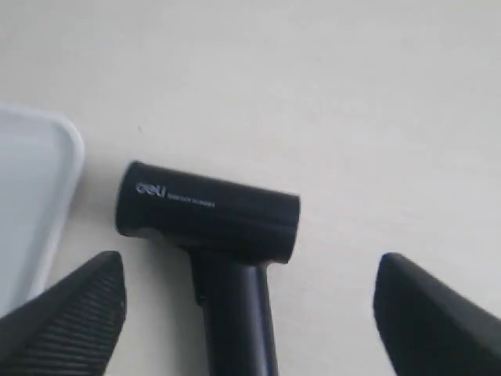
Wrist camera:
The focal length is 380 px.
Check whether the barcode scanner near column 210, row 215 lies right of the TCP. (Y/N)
N.
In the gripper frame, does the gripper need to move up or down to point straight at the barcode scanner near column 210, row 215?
Move down.
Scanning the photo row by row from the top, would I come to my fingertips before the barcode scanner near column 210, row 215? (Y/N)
N.
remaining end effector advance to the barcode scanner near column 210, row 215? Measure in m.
The barcode scanner near column 210, row 215: 0.086 m.
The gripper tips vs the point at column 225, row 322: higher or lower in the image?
In the image, the gripper tips appear higher than the point at column 225, row 322.
